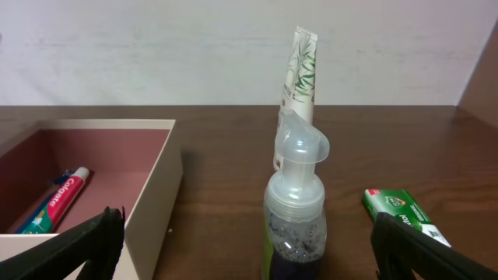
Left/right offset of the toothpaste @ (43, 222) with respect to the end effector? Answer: Left 231 mm
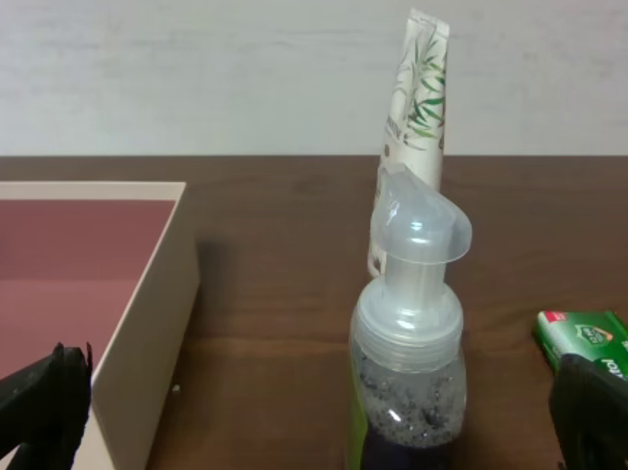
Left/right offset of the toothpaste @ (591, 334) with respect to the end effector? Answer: Right 175 mm
